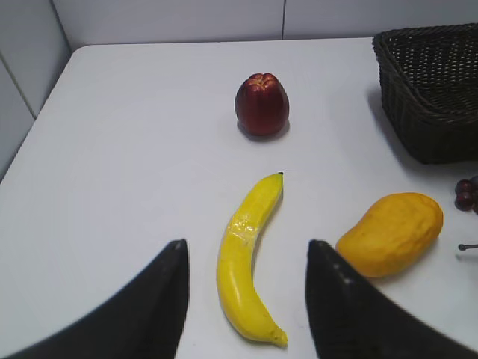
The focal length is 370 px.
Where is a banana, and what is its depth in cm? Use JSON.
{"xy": [248, 259], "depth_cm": 34.8}
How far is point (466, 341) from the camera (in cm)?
6.7
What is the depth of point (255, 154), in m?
0.481
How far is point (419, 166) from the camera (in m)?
0.462
